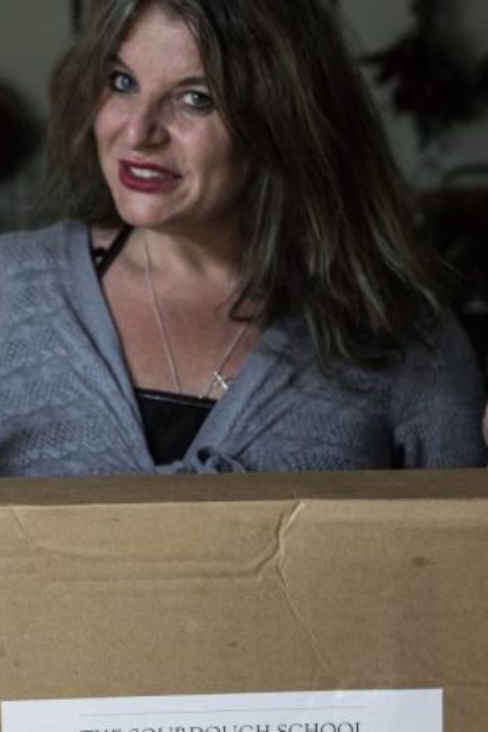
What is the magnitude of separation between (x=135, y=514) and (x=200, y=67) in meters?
0.62

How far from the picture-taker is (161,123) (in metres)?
1.32

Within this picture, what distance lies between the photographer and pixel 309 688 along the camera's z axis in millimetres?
799

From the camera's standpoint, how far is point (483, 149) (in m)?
3.95

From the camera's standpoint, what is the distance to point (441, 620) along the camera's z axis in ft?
2.63

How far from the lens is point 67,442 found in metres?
1.30

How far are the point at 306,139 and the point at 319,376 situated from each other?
7.8 inches

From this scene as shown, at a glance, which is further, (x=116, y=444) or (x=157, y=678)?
(x=116, y=444)

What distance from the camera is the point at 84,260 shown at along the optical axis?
4.61 ft

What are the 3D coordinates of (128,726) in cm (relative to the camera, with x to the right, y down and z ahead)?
(-6, 18, 80)

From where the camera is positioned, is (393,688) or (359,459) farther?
(359,459)

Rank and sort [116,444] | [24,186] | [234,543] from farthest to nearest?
[24,186] → [116,444] → [234,543]

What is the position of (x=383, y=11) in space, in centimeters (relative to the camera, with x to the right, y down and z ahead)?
(33, -83, 386)

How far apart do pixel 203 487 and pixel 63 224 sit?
0.69 m

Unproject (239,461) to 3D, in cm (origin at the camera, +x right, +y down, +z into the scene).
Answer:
(0, 8, 129)

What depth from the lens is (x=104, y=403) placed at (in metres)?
1.31

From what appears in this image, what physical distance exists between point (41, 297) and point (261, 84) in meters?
0.26

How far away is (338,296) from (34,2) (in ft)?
8.43

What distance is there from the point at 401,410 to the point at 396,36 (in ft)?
8.67

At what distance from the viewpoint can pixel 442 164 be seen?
393 cm

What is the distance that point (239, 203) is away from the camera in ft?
4.62

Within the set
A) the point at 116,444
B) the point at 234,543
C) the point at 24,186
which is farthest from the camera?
the point at 24,186

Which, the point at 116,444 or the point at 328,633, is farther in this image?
the point at 116,444
